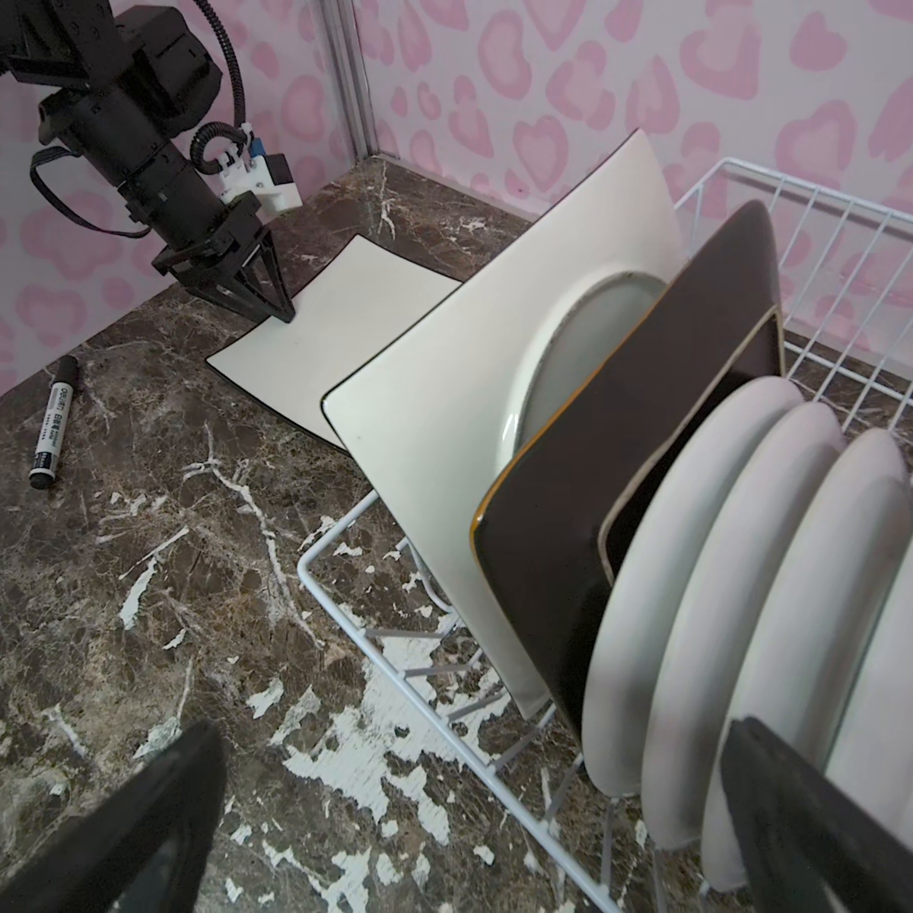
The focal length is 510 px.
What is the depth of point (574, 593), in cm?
17.6
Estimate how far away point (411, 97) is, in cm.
63.9
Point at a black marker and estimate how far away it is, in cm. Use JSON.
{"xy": [65, 378], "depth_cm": 48.4}
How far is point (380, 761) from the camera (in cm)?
30.4
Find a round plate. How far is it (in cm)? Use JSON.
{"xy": [704, 470], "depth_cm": 18.2}
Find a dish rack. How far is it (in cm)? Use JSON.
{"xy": [872, 388], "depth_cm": 43.0}
